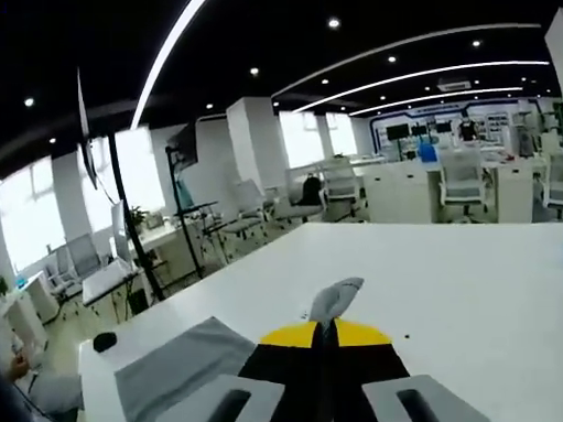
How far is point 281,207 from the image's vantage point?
11.186 ft

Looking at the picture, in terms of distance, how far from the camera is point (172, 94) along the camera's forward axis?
356.9cm

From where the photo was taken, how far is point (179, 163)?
75.18 inches

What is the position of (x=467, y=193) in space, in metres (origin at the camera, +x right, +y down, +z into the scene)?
(1.865, -0.200, 1.803)

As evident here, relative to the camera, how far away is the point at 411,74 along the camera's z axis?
372.6 centimetres

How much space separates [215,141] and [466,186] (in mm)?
4856

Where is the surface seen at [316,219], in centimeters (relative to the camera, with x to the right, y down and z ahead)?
(48.1, 12.0, 316.0)

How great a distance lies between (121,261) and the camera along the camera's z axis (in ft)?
2.635

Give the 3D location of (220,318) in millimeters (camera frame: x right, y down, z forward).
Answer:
(-165, 275, 545)

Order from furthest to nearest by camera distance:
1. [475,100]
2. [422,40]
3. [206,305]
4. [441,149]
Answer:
[475,100], [422,40], [441,149], [206,305]

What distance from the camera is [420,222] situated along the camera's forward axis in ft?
7.489

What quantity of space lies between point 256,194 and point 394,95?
4.763 metres

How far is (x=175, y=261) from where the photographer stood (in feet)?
9.912

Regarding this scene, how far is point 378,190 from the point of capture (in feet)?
8.452

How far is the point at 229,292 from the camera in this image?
26.59 inches

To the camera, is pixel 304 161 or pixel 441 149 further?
pixel 304 161

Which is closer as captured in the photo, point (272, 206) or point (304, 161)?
point (272, 206)

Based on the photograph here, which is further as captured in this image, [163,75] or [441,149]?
[163,75]

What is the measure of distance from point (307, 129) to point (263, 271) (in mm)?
5760

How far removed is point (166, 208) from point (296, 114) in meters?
3.971

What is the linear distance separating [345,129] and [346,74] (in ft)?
5.929

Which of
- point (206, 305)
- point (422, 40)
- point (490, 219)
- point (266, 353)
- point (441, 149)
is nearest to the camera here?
point (266, 353)

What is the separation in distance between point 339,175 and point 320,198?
17.08 inches
